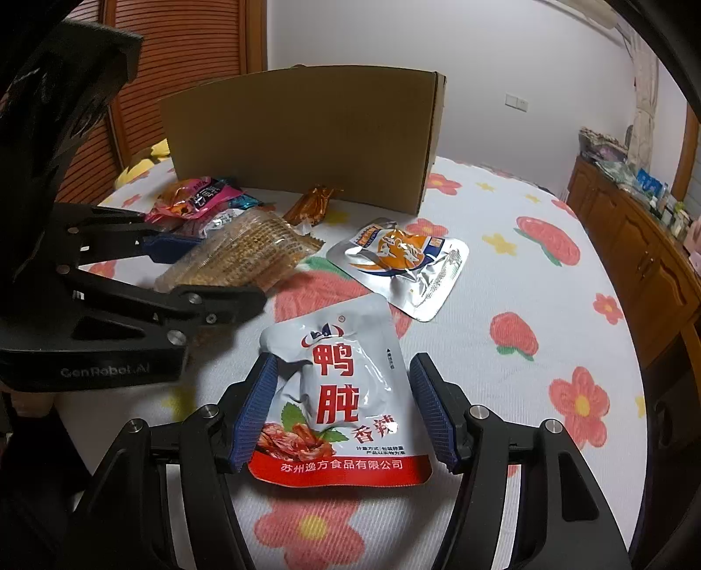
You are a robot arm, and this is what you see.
Input: Which one's further back, pixel (275, 394) or pixel (360, 253)?
Output: pixel (360, 253)
Input: Give me the depth of pixel (275, 249). Answer in cm. Round it. Spell it out.
Output: fifteen centimetres
Input: Please identify which of pixel (176, 374) and pixel (310, 284) is nearest the camera.
Output: pixel (176, 374)
Input: Of the two, pixel (300, 156) and pixel (458, 319), which one is farther back?
Output: pixel (300, 156)
Input: How far are pixel (458, 319) and pixel (275, 249) from each other (cm)? Round it. Spell it out.
Output: eleven centimetres
